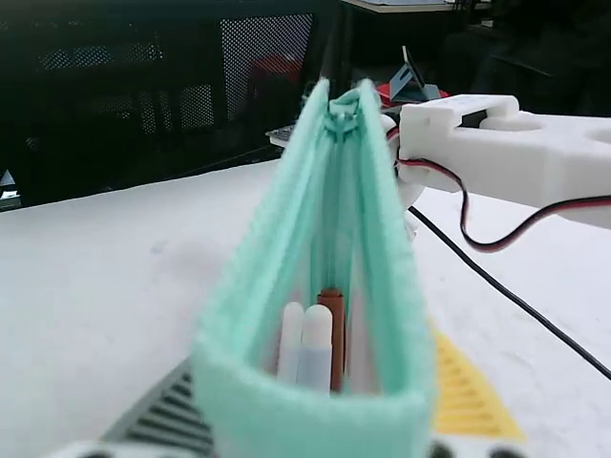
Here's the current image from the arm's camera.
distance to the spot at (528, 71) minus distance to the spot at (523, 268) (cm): 100.3
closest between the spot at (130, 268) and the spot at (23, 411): spot at (23, 411)
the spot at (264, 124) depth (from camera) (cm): 71.5
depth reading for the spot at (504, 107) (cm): 21.8
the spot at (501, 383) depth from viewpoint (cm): 30.0
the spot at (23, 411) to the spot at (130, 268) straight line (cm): 13.3
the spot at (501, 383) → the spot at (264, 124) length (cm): 54.1
